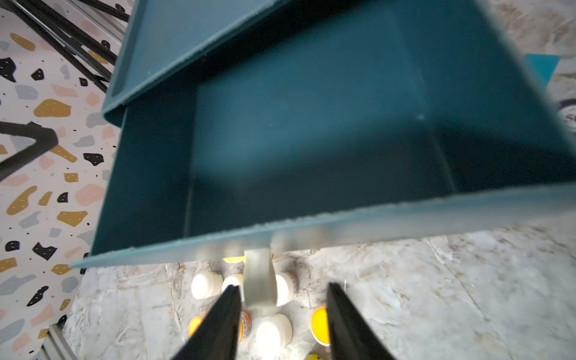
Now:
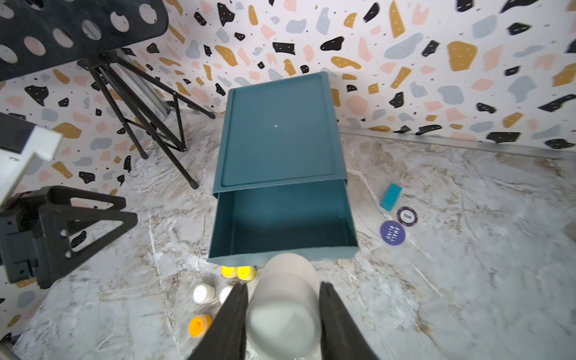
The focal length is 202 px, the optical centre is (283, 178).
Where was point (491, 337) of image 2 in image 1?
out of view
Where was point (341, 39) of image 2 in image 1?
out of view
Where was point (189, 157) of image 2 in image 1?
hidden
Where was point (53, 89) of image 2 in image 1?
[20, 60]
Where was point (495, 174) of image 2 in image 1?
out of view
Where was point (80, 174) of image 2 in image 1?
[85, 156]
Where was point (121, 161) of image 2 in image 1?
hidden
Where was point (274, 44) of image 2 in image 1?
out of view
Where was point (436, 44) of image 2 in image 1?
out of view
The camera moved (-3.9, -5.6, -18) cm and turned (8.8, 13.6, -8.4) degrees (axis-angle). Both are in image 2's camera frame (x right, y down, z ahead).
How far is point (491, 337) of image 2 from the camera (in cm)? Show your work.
Same point in image 1: out of view, so can't triangulate
Depth ≈ 32.8 cm
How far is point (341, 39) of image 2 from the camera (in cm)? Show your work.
Same point in image 1: out of view, so can't triangulate
Depth ≈ 41.2 cm
